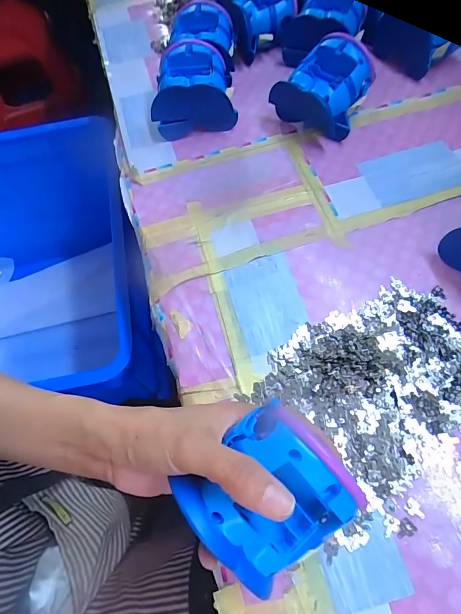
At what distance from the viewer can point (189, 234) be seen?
0.385 metres

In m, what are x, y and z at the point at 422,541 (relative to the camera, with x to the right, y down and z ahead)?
(0.139, 0.170, 0.260)

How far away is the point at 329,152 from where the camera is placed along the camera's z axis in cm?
44.1

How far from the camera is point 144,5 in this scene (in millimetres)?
736

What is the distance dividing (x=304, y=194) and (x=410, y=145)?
15.3cm

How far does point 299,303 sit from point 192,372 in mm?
120

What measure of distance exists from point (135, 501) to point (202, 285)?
0.306 metres

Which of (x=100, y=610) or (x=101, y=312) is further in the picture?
(x=101, y=312)

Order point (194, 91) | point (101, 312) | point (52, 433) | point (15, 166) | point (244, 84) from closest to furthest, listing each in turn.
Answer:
point (52, 433), point (194, 91), point (244, 84), point (15, 166), point (101, 312)

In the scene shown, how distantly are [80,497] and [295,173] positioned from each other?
1.424ft

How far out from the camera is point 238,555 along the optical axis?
19.7 centimetres

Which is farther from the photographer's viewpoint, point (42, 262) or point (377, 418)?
point (42, 262)

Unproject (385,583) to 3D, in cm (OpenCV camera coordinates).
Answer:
(10.8, 19.3, 25.1)

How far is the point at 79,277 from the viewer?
0.889 metres

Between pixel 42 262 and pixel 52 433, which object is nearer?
pixel 52 433

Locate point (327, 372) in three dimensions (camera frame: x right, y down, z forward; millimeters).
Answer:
(83, 56, 307)

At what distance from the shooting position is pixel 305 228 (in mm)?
388

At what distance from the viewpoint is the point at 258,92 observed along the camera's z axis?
52.0 centimetres

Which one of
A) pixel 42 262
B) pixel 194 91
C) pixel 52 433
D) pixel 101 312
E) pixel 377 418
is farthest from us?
pixel 42 262

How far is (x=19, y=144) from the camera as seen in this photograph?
65.9 centimetres

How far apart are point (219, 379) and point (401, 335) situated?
167 mm

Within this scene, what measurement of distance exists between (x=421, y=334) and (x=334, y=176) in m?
0.208

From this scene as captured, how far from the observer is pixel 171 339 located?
337 mm
